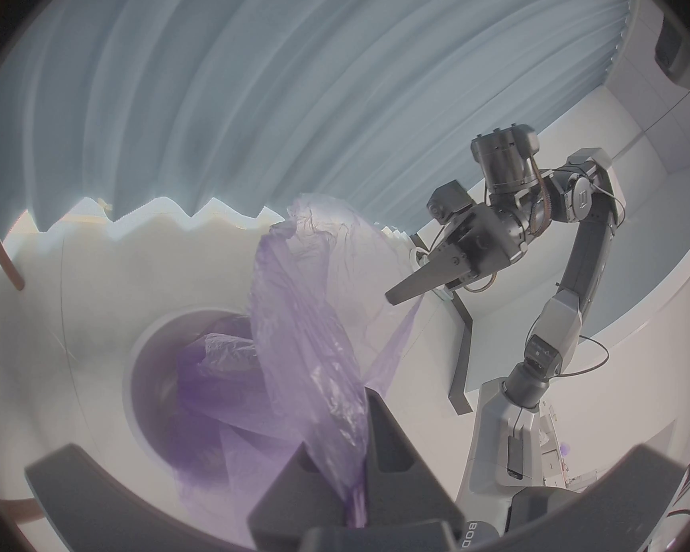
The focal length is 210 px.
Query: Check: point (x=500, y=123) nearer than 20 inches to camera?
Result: No.
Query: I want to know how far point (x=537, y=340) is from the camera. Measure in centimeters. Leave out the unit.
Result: 28.5
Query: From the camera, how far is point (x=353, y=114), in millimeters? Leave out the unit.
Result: 552
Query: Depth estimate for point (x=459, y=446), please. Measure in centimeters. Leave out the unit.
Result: 76.9
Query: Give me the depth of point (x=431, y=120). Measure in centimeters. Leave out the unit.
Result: 65.9
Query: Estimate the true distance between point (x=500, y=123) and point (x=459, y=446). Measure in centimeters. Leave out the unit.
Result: 176.6
